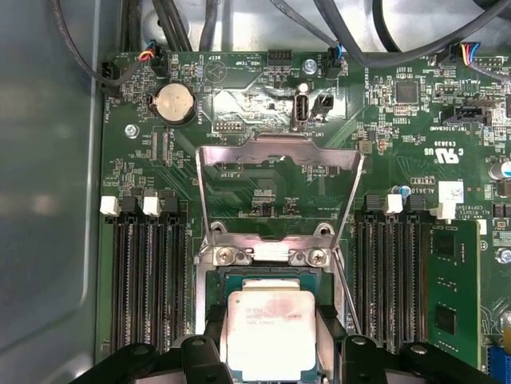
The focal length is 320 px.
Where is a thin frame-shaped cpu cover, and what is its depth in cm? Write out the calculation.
Pixel: (258, 150)
Edge pixels: (199, 189), (354, 193)
Apparent span = sqrt((354 - 199)^2 + (193 - 189)^2) = 155 px
Physical span ≈ 7.9 cm
Distance from the camera = focal length * physical span / apparent span = 320 * 7.9 / 155 = 16.3 cm
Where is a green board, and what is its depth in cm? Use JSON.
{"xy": [387, 114], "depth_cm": 16.7}
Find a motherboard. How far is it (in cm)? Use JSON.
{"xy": [425, 243], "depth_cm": 15.6}
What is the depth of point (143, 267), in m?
0.161
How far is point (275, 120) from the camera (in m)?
0.168
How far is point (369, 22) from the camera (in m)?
0.183
